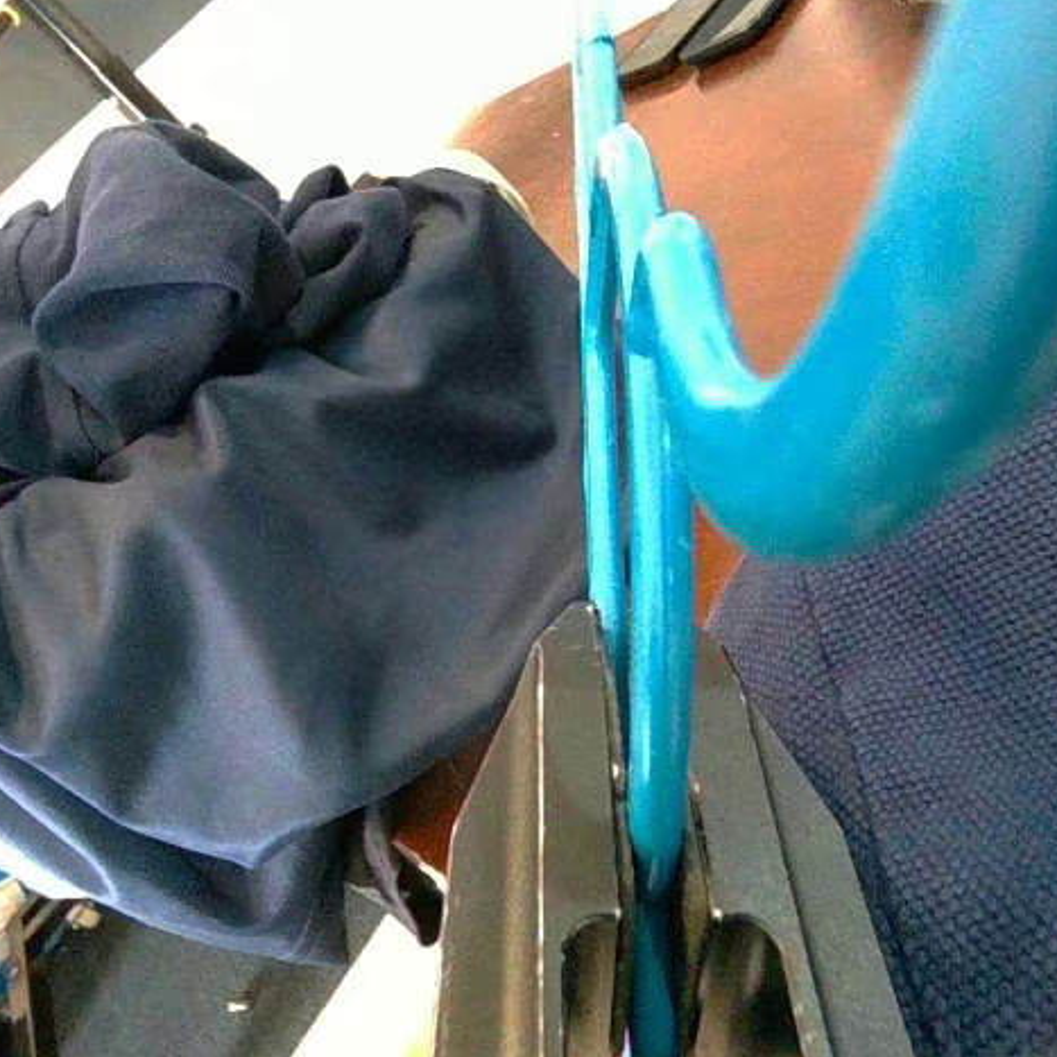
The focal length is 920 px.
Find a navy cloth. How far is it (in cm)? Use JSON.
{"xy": [238, 462], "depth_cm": 27.4}
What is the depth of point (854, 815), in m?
0.104
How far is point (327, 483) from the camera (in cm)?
28.4
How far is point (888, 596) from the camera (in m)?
0.118
